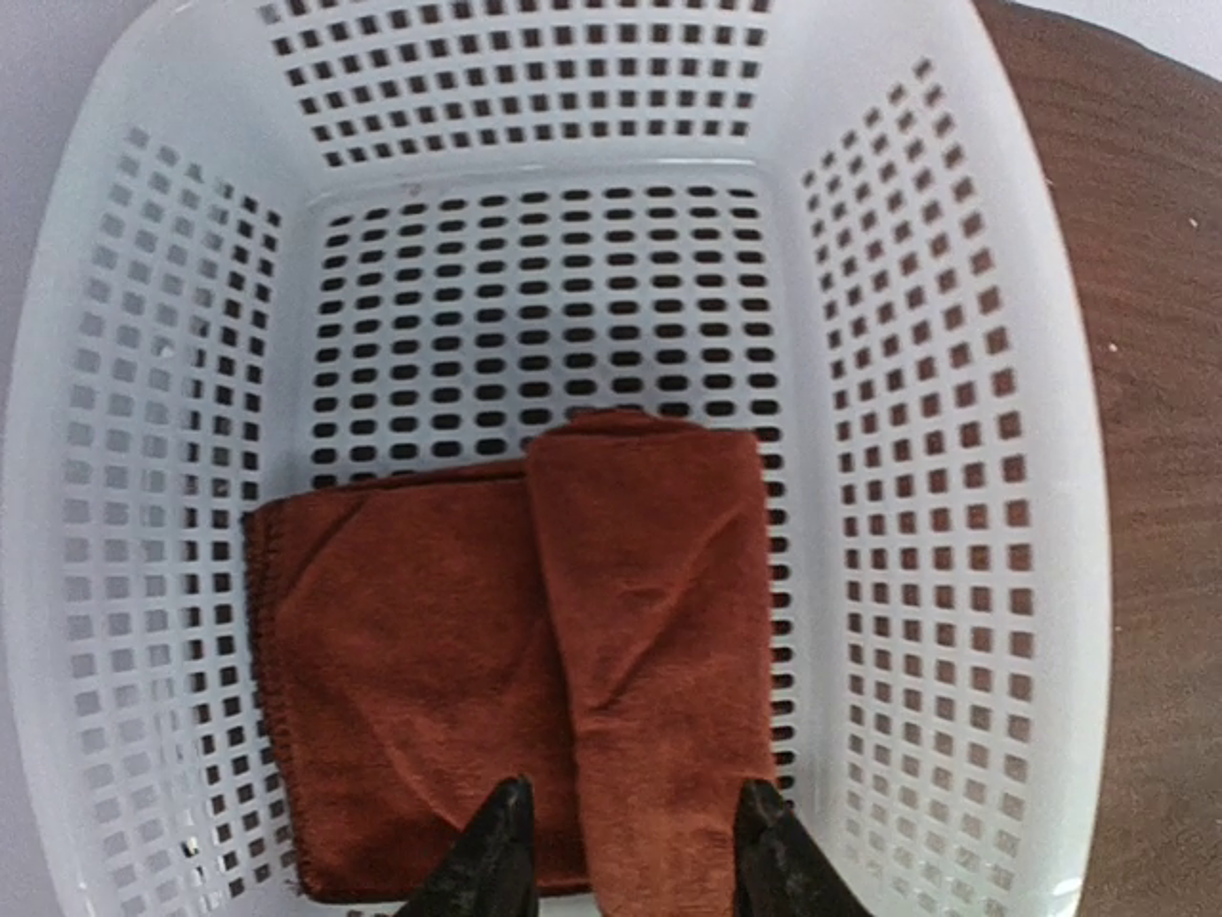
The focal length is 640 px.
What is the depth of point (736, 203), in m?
0.227
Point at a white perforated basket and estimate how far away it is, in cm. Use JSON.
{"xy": [363, 237], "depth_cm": 22.7}
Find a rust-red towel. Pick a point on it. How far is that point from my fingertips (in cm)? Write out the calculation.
Where the fingertips would meet: at (634, 811), depth ~ 9.3 cm
Rust-red towel: at (652, 514), depth ~ 17.5 cm
Ahead = object depth - fingertip depth = 17.5 - 9.3 = 8.2 cm
Right of the fingertips ~ 0.6 cm
Down from the fingertips ~ -4.3 cm
Total distance = sqrt(ahead**2 + right**2 + down**2) = sqrt(8.2**2 + 0.6**2 + (-4.3)**2) = 9.3 cm
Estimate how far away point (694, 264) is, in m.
0.225
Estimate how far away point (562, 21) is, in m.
0.169
